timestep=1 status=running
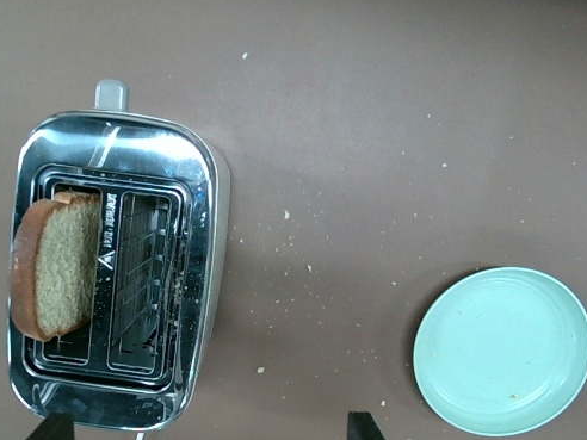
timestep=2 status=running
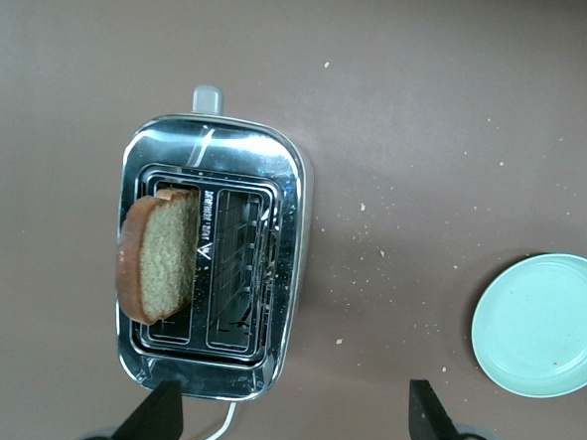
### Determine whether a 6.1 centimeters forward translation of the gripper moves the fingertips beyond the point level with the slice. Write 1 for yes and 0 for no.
0

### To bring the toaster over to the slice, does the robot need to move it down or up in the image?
up

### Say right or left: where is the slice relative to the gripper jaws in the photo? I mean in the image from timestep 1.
left

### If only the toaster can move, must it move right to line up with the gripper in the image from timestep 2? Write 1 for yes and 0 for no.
1

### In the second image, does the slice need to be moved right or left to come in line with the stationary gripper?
right

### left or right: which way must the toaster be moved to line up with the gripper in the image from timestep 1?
right

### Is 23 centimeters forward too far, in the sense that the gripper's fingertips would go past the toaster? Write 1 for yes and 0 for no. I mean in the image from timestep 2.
1

